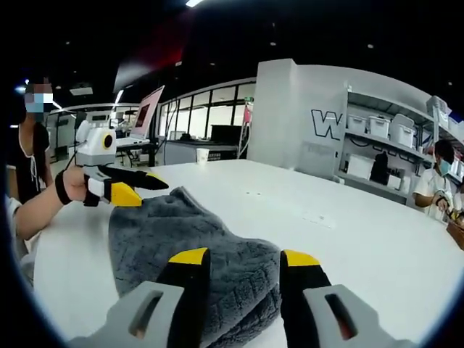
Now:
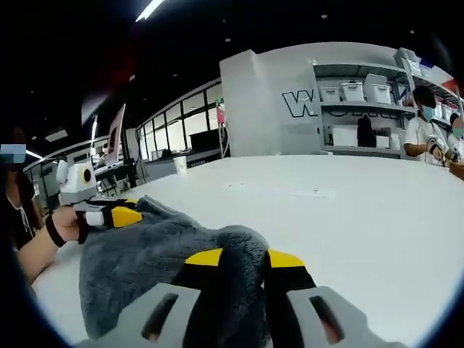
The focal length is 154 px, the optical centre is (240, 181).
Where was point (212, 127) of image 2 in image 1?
[235, 123]
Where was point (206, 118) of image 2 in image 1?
[232, 113]
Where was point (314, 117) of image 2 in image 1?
[336, 140]
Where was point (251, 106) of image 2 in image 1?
[278, 113]
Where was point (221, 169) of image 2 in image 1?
[239, 171]
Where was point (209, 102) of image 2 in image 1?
[238, 98]
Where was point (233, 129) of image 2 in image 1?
[255, 131]
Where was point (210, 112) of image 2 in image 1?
[237, 108]
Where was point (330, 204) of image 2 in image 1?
[330, 234]
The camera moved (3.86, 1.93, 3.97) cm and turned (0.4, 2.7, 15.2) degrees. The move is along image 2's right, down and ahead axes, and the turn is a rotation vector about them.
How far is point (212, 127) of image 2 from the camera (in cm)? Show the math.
Match in image 1: (235, 123)
Lens distortion: small
With the camera's turn undone = (235, 123) rotated by (-0.4, -2.7, -15.2) degrees = (213, 128)
Disparity in x = 213 - 212 = 1 px, too small to triangulate
Depth by eye ≈ 369.5 cm
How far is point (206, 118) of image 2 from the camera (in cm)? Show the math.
Match in image 1: (232, 113)
Lens distortion: too large to triangulate
Depth by eye ≈ 366.9 cm
